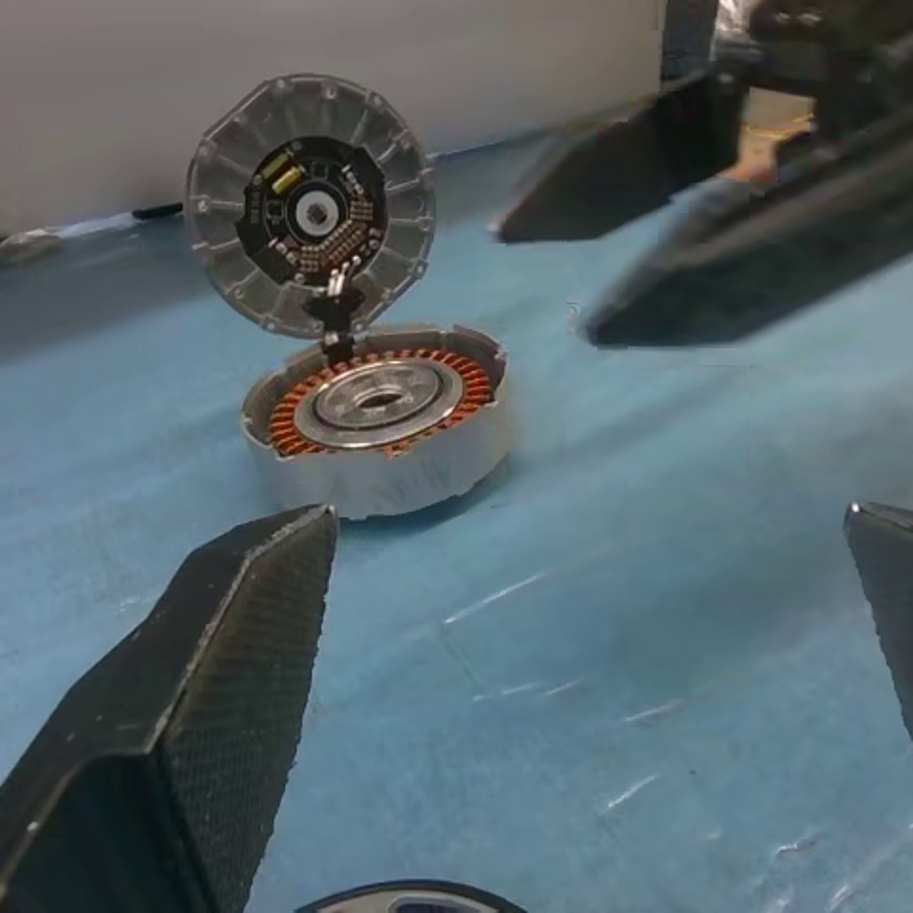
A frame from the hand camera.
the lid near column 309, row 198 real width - 8 centimetres
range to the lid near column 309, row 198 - 25 centimetres
